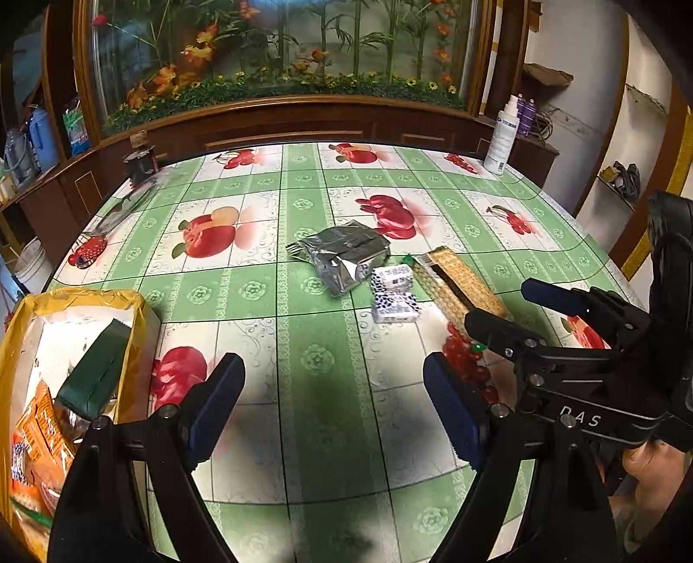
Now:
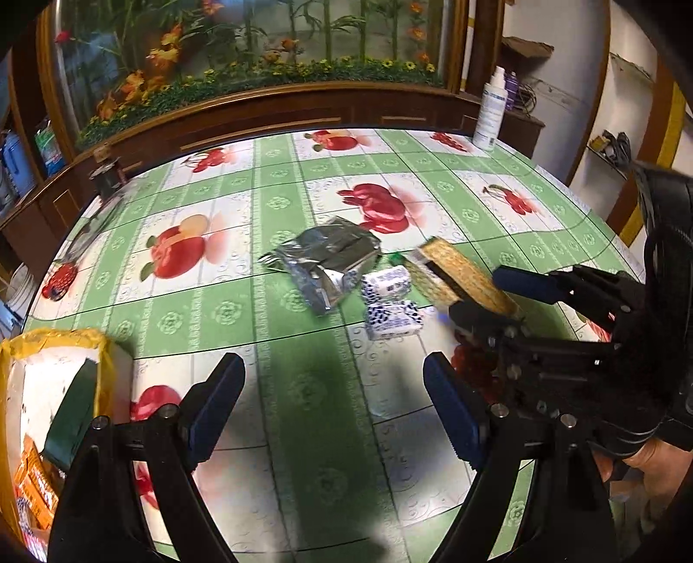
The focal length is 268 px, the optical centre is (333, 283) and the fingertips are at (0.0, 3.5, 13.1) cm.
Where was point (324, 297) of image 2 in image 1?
[340, 283]
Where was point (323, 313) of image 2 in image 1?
[338, 295]
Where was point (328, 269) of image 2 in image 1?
[345, 260]
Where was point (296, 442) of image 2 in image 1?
[303, 401]
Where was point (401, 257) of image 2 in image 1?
[412, 259]
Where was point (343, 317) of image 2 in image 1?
[353, 302]
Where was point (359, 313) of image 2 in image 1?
[367, 300]
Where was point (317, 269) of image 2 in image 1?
[336, 259]
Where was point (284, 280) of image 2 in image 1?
[305, 268]
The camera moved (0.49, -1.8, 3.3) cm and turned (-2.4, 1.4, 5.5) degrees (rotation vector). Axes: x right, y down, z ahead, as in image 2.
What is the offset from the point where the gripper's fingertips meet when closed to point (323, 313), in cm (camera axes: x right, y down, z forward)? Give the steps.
In image 1: (338, 295)
Lens distortion: small
Corrected for the turn = (338, 295) rotated by (2.4, -1.4, -5.5) degrees = (332, 284)
Shift in y = 284 - 313 = -29 px
Pixels from centre = 284 - 283 = 1 px
Depth = (focal length * move down - pixels from centre * move ahead) / shift = (268 * (-1.8) - 1 * 3.3) / (-29) = (-482.4 - 3.3) / (-29) = -485.7 / (-29) = 16.7 cm
Right of the camera = (x - centre x) * depth / focal length = (323 - 333) * 16.7 / 268 = -0.6 cm
Down from the camera = (y - centre y) * depth / focal length = (313 - 283) * 16.7 / 268 = 1.9 cm
Offset = (right, down, depth) - fingertips = (-0.6, 1.9, 16.7) - (0.0, 3.5, 13.1) = (-0.6, -1.6, 3.6) cm
Between the fingers? no
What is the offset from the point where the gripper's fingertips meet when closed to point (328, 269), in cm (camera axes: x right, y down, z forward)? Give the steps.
In image 1: (345, 260)
Lens distortion: small
Corrected for the turn = (345, 260) rotated by (2.4, -1.4, -5.5) degrees = (336, 248)
Shift in y = 248 - 269 = -21 px
Pixels from centre = 248 - 283 = -35 px
Depth = (focal length * move down - pixels from centre * move ahead) / shift = (268 * (-1.8) - (-35) * 3.3) / (-21) = (-482.4 - (-115.5)) / (-21) = -366.9 / (-21) = 17.5 cm
Right of the camera = (x - centre x) * depth / focal length = (328 - 333) * 17.5 / 268 = -0.3 cm
Down from the camera = (y - centre y) * depth / focal length = (269 - 283) * 17.5 / 268 = -0.9 cm
Offset = (right, down, depth) - fingertips = (-0.3, -0.9, 17.5) - (0.0, 3.5, 13.1) = (-0.3, -4.4, 4.4) cm
Between the fingers? no
